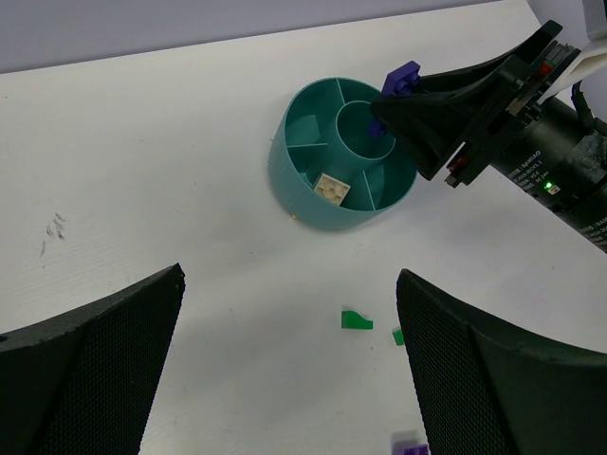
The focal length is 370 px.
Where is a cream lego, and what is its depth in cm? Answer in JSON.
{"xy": [332, 189], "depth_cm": 37.6}
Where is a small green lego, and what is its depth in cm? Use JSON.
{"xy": [357, 320], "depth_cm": 40.7}
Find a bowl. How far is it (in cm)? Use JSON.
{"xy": [302, 194], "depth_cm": 35.8}
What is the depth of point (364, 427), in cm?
39.1
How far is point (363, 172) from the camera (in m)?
0.36
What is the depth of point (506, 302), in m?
0.49
